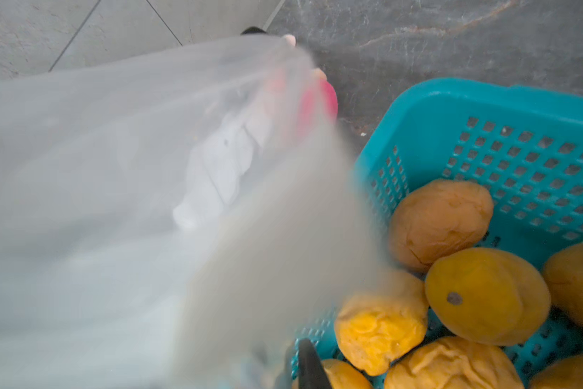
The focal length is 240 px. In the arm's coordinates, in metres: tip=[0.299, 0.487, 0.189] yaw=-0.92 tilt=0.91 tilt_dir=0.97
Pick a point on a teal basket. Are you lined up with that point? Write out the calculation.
Teal basket: at (509, 100)
Where the gripper would land if it went straight down: (340, 333)
Gap right in the image: about 0.128 m
Gap up in the image: about 0.132 m
Image right, in the arm's axes = (cos(yaw), sin(yaw)) = (cos(-0.92), sin(-0.92)) = (0.606, -0.796)
Image up, in the arm's axes = (-sin(yaw), cos(yaw)) = (0.796, 0.606)
Move = gap right * image right + gap up * image up = 0.128 * (0.606, -0.796) + 0.132 * (0.796, 0.606) = (0.183, -0.022) m
Goal = tip + move = (0.299, 0.487) + (0.183, -0.022) = (0.482, 0.465) m
Length of the move = sqrt(0.183^2 + (-0.022)^2) = 0.184 m
Lined up (within 0.02 m)? 0.184 >= 0.02, so no
